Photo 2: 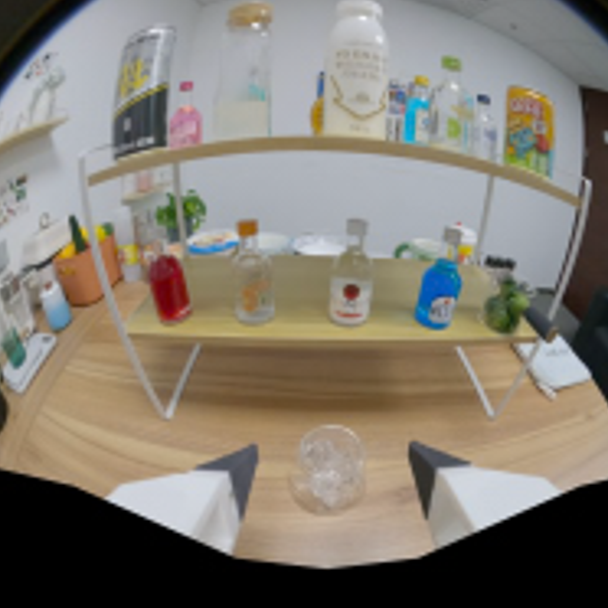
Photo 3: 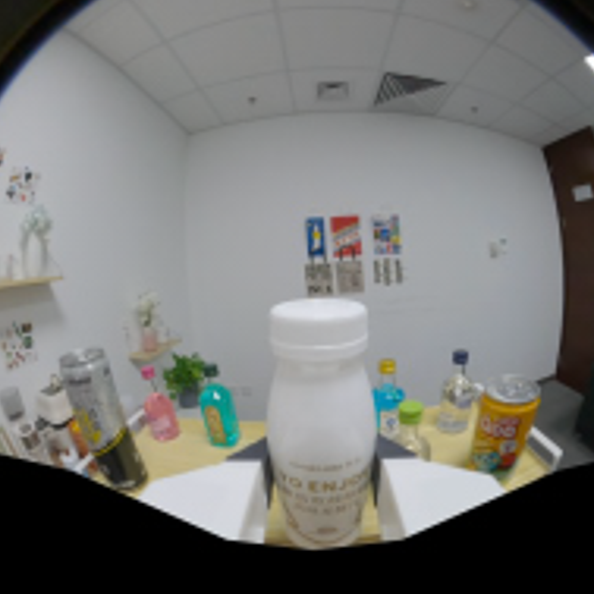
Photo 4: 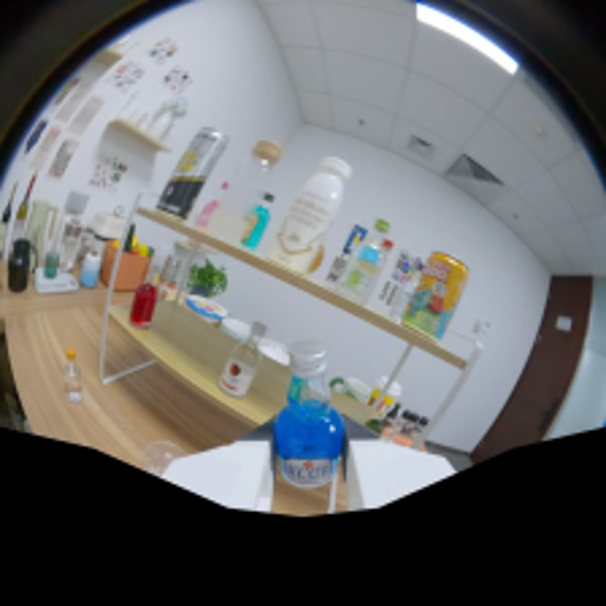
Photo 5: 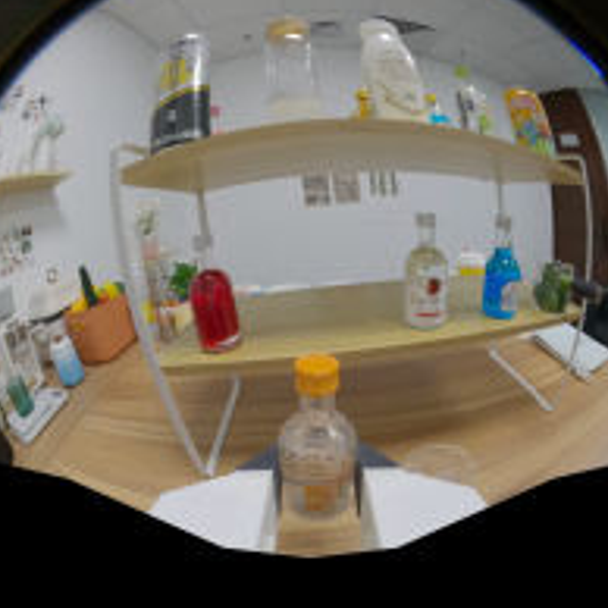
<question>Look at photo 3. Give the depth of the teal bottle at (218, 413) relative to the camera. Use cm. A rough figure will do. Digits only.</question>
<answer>28</answer>
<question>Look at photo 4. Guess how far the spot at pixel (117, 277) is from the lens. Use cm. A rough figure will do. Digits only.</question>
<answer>63</answer>
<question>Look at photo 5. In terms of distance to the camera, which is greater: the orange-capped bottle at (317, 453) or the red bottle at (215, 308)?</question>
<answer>red bottle</answer>
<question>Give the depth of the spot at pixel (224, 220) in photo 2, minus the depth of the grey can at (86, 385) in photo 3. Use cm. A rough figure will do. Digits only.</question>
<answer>188</answer>
